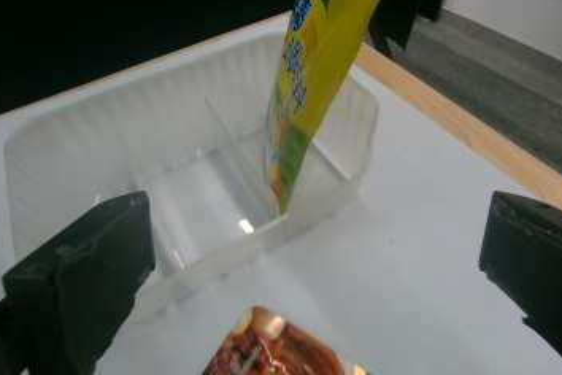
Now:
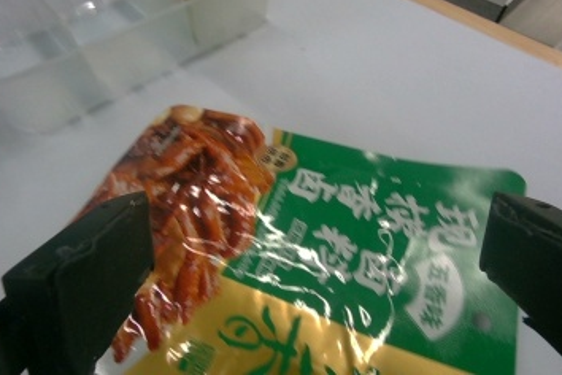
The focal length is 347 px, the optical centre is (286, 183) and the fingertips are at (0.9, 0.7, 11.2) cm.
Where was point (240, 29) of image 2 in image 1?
[330, 210]
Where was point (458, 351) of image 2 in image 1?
out of view
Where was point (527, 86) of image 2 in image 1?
out of view
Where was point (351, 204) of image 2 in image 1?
out of view
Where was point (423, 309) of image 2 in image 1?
out of view
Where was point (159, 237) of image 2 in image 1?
out of view
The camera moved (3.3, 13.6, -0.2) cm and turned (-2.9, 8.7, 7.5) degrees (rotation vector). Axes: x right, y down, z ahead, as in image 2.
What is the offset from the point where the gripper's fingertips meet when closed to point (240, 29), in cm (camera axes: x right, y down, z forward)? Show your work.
In image 1: (330, 210)
Lens distortion: small
Without the rotation = (330, 210) rotated by (2.9, -8.7, -7.5) degrees = (279, 190)
Shift in y = 190 − 29 = 161 px
Pixels from centre = 190 − 183 = 7 px
Depth = (focal length × move down − pixels from centre × move ahead) / shift = (347 × 13.6 − 7 × (-0.2)) / 161 = (4719.2 − (-1.4)) / 161 = 4720.6 / 161 = 29.3 cm
Right of the camera = (x − centre x) × depth / focal length = (240 − 286) × 29.3 / 347 = -3.9 cm
Down from the camera = (y − centre y) × depth / focal length = (29 − 183) × 29.3 / 347 = -13.0 cm
Offset = (right, down, depth) − fingertips = (-3.9, -13.0, 29.3) − (0.9, 0.7, 11.2) = (-4.8, -13.7, 18.1) cm
Would the fingertips close on that exact spot? no
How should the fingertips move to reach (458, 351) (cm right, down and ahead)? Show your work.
In image 1: out of view, so can't triangulate
Estimated depth ≈ 14.8 cm
Right of the camera = (x − centre x) × depth / focal length = (458 − 286) × 14.8 / 347 = 7.3 cm
Down from the camera = (y − centre y) × depth / focal length = (351 − 183) × 14.8 / 347 = 7.2 cm
Offset = (right, down, depth) − fingertips = (7.3, 7.2, 14.8) − (0.9, 0.7, 11.2) = (6.4, 6.5, 3.6) cm
Would the fingertips close on that exact spot? no
